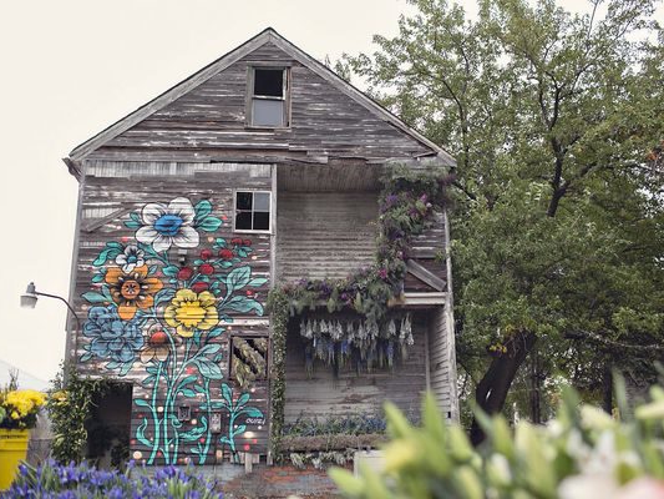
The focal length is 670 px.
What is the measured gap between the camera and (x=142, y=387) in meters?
14.3

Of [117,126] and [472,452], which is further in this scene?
[117,126]

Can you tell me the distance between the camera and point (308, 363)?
16197 millimetres

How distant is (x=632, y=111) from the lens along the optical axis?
15948mm

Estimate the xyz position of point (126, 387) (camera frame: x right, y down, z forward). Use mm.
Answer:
(-4487, 3005, 14736)

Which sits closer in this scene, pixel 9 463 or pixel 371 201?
pixel 9 463

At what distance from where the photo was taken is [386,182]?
16.2 meters

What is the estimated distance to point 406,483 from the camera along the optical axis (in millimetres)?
1421

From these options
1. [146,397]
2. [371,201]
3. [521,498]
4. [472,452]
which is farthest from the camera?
[371,201]

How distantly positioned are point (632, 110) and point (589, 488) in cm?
1667

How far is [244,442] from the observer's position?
14074mm

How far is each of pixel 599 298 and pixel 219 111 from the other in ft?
34.2

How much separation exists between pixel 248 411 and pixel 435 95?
38.2 ft

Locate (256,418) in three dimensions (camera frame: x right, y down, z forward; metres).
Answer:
(-1.61, 3.57, 14.24)

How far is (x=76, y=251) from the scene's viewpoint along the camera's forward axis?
15.1m

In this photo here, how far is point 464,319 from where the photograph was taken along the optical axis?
17.0m

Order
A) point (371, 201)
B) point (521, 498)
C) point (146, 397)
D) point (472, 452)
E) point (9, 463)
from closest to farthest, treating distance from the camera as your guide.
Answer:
point (521, 498) < point (472, 452) < point (9, 463) < point (146, 397) < point (371, 201)

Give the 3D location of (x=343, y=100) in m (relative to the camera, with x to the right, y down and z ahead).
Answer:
(0.28, -3.68, 16.59)

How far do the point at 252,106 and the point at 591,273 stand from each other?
922cm

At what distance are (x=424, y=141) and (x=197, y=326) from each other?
698 cm

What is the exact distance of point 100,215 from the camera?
15380mm

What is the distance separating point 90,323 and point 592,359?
43.2 feet

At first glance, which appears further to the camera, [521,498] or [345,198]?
[345,198]
